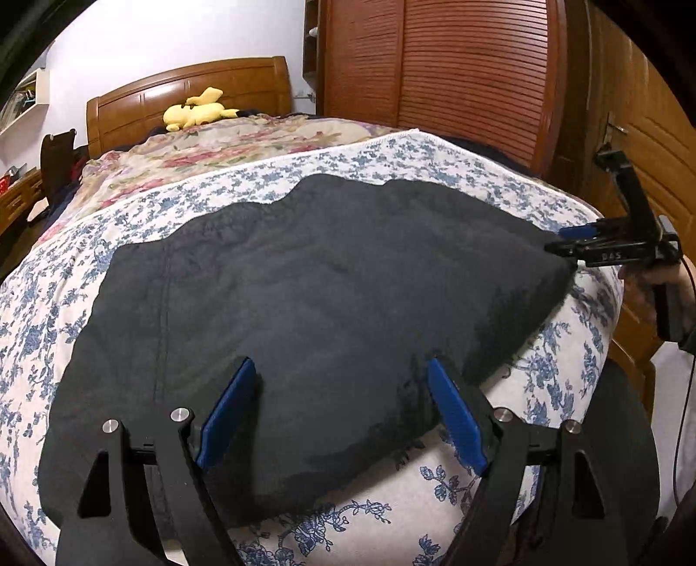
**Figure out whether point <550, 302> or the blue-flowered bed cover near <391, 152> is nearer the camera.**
Point <550, 302>.

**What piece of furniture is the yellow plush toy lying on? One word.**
bed

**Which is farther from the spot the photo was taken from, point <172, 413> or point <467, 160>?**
Point <467, 160>.

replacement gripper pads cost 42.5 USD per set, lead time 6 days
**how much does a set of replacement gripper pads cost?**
42.5 USD per set

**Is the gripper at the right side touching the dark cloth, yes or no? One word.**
yes

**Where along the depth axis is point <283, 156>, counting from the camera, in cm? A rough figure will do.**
63 cm.

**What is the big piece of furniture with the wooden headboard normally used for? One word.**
sleeping

